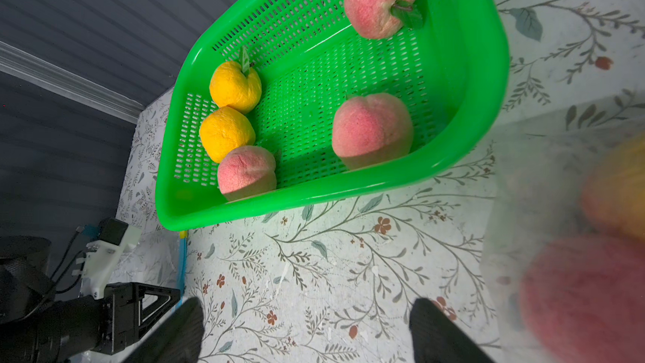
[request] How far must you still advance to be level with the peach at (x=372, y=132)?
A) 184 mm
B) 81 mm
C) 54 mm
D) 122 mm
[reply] D
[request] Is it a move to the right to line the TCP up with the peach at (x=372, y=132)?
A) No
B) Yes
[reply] B
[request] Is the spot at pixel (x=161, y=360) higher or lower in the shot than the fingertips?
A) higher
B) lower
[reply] B
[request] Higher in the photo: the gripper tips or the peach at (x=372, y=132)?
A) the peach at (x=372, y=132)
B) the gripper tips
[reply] A
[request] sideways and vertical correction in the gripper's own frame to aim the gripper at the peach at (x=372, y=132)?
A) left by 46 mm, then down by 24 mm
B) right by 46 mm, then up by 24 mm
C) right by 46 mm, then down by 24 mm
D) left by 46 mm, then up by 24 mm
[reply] B
